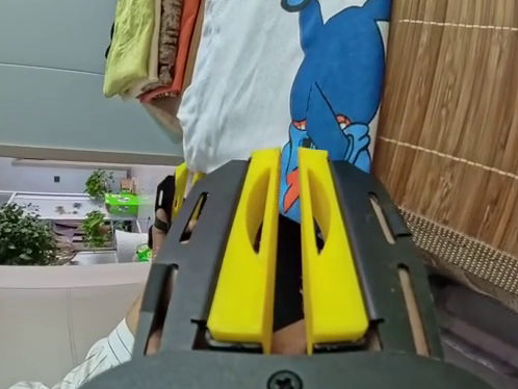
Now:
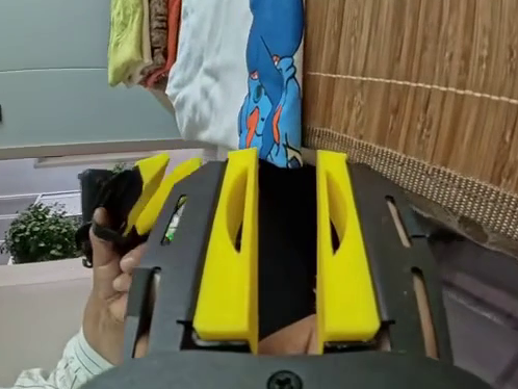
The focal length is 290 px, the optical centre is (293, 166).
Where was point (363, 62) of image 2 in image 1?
[456, 141]
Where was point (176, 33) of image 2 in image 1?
[187, 51]
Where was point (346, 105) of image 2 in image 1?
[428, 183]
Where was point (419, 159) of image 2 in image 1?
[516, 257]
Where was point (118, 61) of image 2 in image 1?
[118, 73]
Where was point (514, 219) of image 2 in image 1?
out of view
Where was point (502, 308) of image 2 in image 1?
[498, 356]
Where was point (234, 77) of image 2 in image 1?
[269, 118]
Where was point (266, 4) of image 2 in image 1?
[330, 48]
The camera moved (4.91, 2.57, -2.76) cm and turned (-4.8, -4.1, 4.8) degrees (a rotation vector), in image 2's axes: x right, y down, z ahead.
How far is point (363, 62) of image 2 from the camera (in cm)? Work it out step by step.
Same point in image 1: (456, 141)
Lens distortion: too large to triangulate
Depth: about 14.7 cm
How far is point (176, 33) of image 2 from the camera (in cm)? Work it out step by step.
Same point in image 1: (187, 51)
Lens distortion: too large to triangulate
Depth: about 47.7 cm
